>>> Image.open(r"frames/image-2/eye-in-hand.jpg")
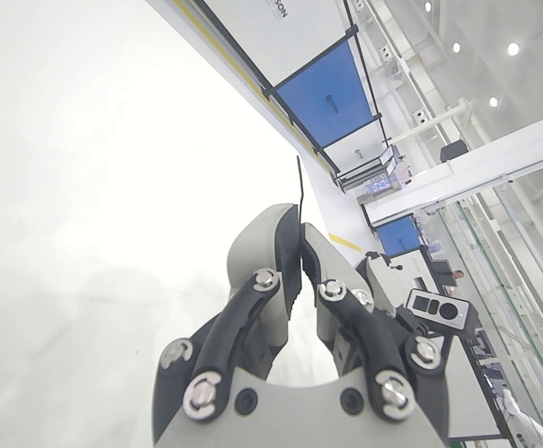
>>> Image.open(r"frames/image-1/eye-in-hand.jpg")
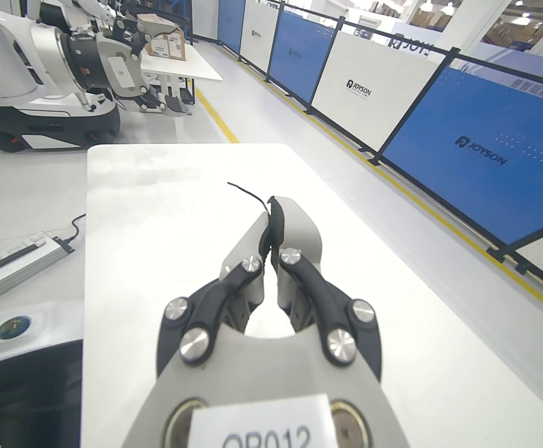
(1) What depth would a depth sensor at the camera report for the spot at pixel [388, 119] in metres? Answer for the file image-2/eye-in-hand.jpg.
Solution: 5.08 m
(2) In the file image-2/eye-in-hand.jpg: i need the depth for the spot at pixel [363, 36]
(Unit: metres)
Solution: 5.24 m
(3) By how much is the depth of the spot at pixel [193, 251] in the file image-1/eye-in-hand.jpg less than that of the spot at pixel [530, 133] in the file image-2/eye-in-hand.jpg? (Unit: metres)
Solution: 2.59 m
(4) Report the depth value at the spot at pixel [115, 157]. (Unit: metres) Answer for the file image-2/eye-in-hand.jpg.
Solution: 0.23 m
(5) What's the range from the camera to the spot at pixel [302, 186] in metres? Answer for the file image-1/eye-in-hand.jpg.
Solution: 0.56 m
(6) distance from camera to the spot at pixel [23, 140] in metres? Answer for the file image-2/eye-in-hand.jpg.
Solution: 0.18 m
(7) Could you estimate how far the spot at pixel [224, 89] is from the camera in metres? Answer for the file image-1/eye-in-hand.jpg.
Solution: 2.62 m
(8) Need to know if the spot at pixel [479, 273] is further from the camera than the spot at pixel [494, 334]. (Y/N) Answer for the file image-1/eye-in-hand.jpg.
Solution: Y
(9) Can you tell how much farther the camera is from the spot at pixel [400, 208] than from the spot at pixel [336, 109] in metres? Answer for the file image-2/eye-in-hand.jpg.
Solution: 1.12 m
